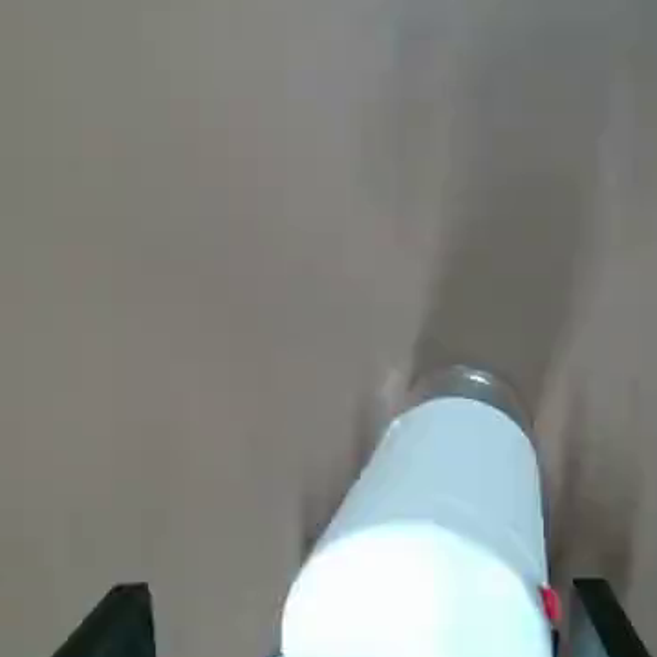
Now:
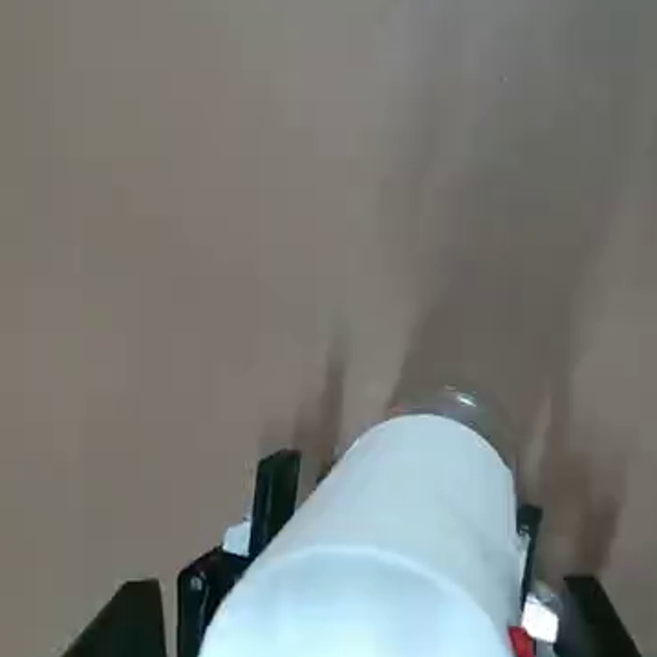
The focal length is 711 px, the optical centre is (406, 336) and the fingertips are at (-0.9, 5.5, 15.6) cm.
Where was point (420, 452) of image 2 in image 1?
[447, 431]
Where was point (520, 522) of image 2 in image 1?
[542, 504]
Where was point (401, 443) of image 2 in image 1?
[430, 424]
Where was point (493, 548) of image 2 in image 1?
[520, 517]
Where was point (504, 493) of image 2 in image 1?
[527, 463]
